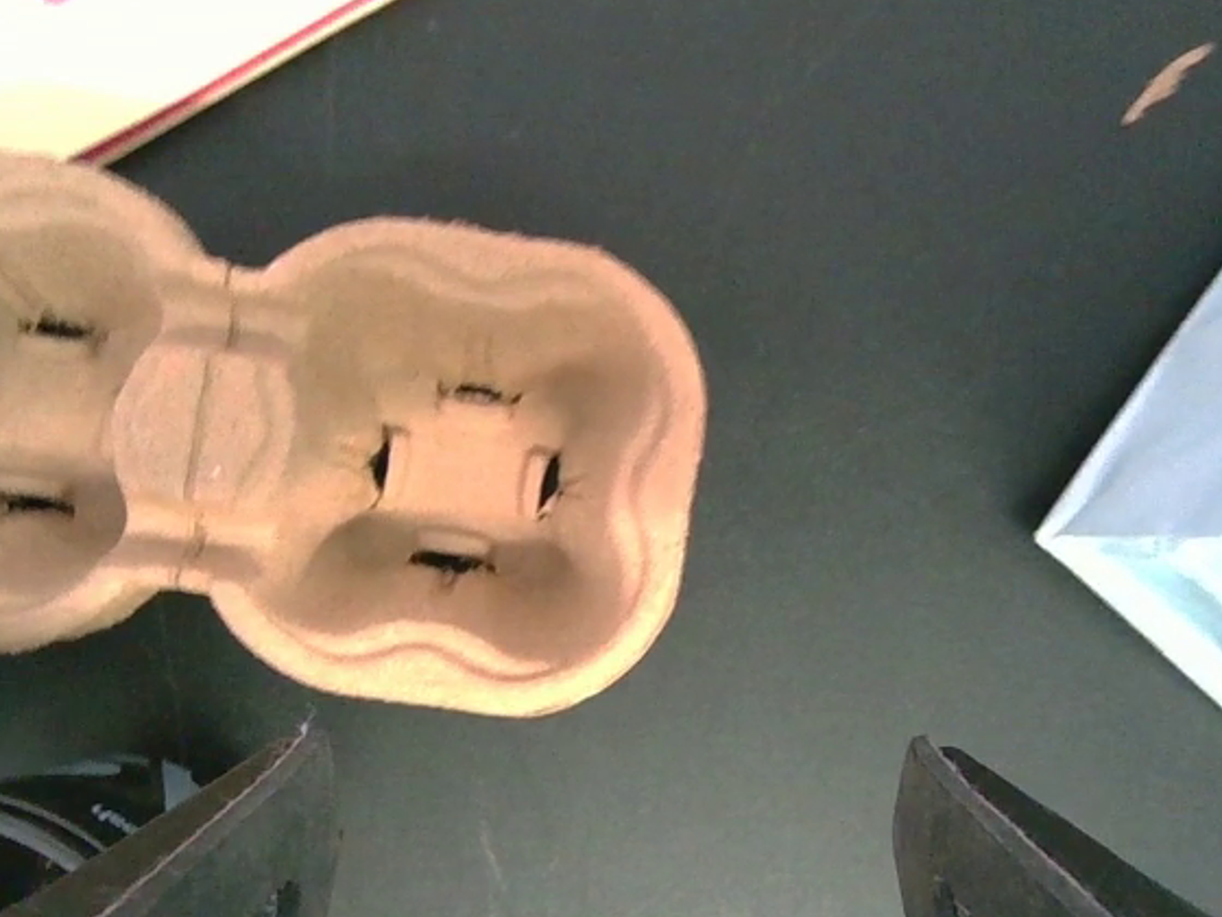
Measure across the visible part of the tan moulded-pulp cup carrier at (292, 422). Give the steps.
Actual size ≈ 9.2 cm
Edge pixels: (263, 658), (315, 236)
Size in pixels = √((315 − 263)² + (658 − 236)²) = 425 px
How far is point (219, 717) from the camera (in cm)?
23.3
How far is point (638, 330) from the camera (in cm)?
19.3
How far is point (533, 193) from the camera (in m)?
0.253
